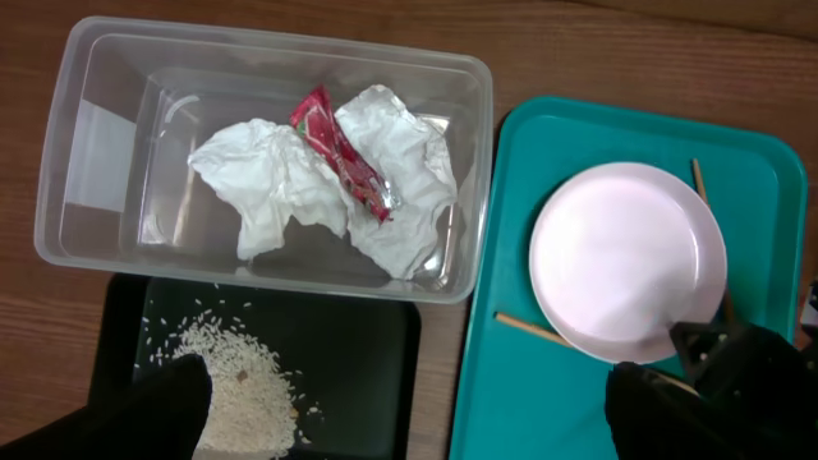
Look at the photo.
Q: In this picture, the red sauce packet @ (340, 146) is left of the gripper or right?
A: Left
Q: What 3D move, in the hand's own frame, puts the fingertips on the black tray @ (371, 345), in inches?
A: Left by 1.5 inches, down by 7.8 inches and forward by 9.2 inches
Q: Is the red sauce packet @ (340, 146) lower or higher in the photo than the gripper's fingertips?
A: Higher
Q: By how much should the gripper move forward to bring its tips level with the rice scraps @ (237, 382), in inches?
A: 8.3 inches
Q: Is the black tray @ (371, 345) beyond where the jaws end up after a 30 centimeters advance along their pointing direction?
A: No
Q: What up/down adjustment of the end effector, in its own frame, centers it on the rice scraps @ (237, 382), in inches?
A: Down by 8.8 inches
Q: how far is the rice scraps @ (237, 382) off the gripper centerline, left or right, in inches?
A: Left by 6.3 inches
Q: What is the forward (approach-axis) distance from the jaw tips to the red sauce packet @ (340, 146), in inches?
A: 11.3 inches
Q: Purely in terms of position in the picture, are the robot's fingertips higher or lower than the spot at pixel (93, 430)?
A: Higher
